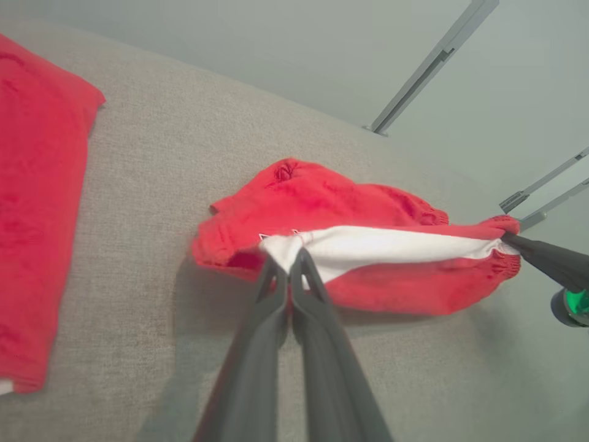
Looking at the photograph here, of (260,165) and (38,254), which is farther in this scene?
(260,165)

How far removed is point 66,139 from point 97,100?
61 mm

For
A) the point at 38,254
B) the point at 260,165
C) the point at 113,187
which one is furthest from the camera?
the point at 260,165

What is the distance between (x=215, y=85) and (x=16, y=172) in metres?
0.24

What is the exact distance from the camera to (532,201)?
1.13 metres

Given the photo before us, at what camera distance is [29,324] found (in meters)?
0.13

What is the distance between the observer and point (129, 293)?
0.17 meters

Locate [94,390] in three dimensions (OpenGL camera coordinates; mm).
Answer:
(-98, -83, -138)

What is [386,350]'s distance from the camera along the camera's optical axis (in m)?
0.25

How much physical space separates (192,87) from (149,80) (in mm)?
45

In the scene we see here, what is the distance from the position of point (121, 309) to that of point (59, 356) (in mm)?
34

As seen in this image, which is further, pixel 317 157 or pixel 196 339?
pixel 317 157

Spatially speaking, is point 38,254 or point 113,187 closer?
point 38,254

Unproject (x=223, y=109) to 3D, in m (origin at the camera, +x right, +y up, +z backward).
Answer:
(-0.077, 0.120, -0.328)

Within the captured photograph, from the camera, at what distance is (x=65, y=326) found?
0.477ft

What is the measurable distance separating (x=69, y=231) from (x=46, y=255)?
0.02 m

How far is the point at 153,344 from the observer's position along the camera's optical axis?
0.16 m

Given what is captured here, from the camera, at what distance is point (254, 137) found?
0.33 m

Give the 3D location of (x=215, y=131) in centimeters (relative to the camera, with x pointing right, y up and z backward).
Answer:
(-7.8, 8.7, -29.7)

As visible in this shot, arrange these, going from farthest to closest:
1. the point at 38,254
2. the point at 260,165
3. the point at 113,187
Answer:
the point at 260,165, the point at 113,187, the point at 38,254

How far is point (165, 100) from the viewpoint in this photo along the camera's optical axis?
0.29m

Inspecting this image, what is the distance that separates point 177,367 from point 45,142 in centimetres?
15.3

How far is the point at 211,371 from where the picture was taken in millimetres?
172
